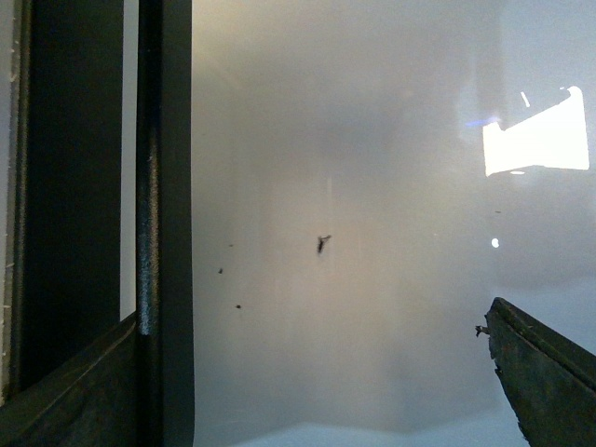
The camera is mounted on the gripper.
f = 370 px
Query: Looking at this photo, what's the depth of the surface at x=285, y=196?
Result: 26.1 cm
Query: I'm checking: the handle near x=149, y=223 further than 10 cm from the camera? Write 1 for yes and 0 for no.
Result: 0
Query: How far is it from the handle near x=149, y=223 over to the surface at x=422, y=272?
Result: 18.4 cm
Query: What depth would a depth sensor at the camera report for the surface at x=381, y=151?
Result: 24.3 cm
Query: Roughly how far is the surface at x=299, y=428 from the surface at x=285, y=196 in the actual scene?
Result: 15.7 cm
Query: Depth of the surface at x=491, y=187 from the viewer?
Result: 21.9 cm
